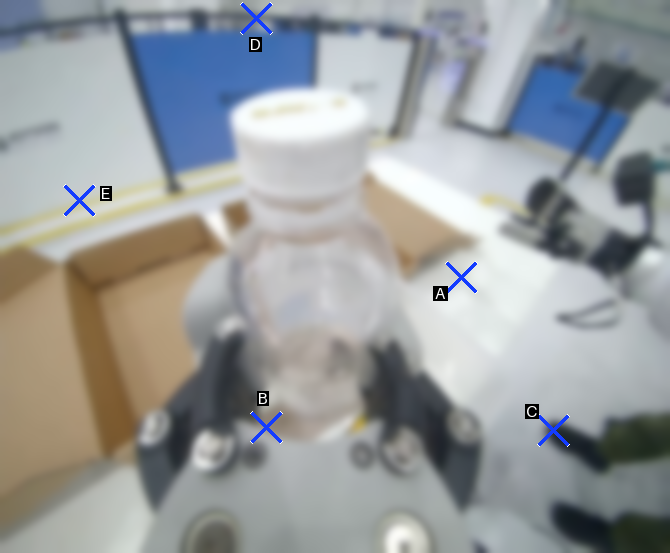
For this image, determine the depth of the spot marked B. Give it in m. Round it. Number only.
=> 0.3
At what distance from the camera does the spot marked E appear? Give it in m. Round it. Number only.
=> 1.8
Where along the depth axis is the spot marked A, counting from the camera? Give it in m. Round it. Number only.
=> 0.5
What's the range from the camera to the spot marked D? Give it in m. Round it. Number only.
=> 1.8
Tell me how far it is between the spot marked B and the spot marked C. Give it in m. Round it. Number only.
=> 1.3
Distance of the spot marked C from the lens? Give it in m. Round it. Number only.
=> 1.0
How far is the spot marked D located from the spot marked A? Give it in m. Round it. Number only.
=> 2.5
